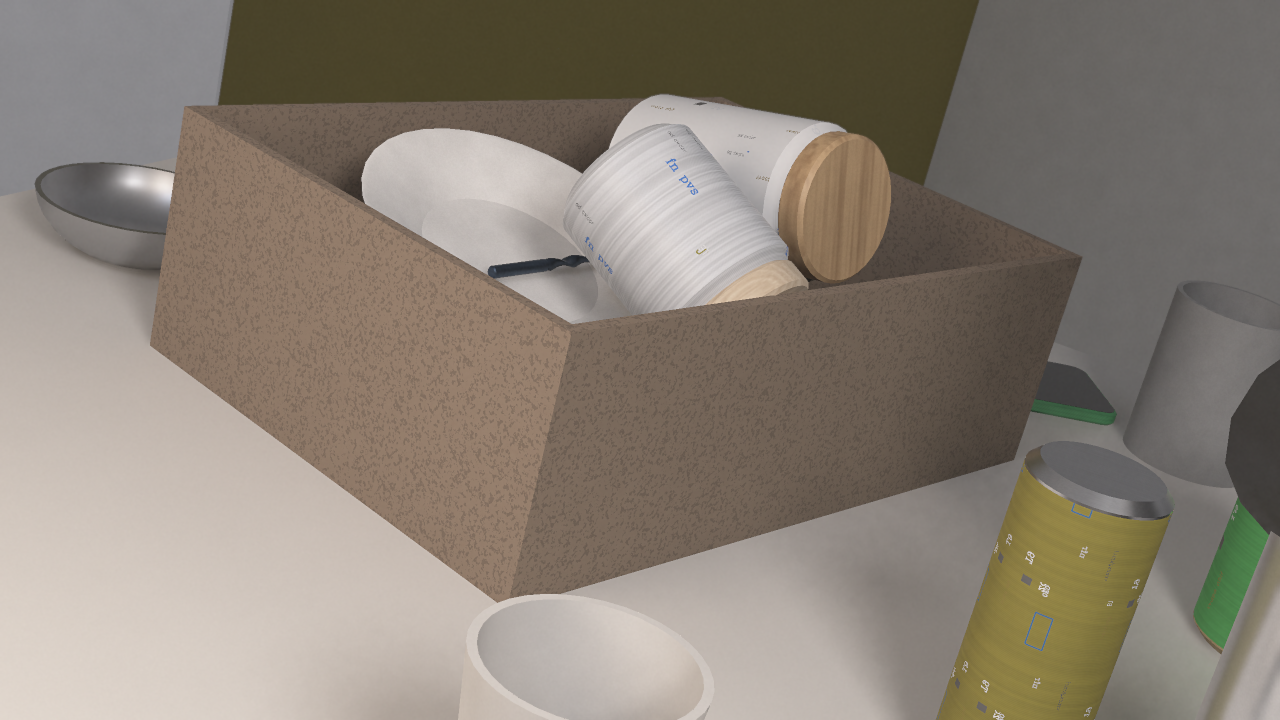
Along the camera's viewing axis, the jar at pixel (674,226) is 78 centimetres out.
Seen from the camera, the spot at (572,543) lies at a depth of 73 centimetres.
From the viewpoint of this photo, the spot at (520,283) is 85 centimetres away.
The jar at pixel (674,226) and the bowl at pixel (110,204) sit about 38 centimetres from each other.
Of the bowl at pixel (110,204) and the spot at (427,456), the shallower in depth is the spot at (427,456).
The estimated depth of the spot at (715,472) from the camera is 79 centimetres.
